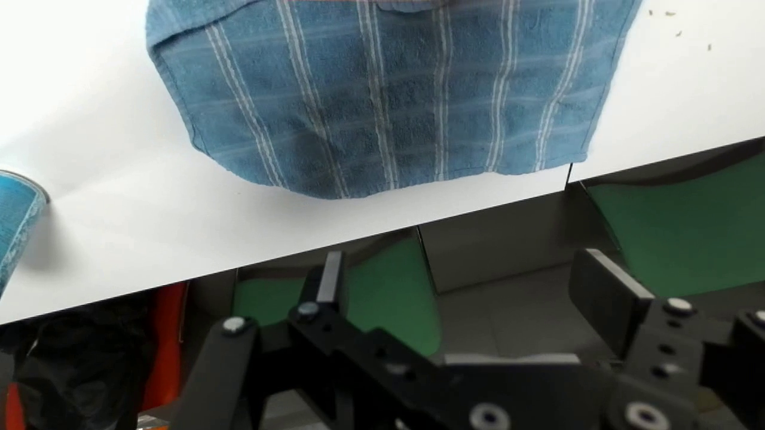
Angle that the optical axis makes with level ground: 39 deg
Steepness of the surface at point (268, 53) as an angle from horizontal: 7 deg
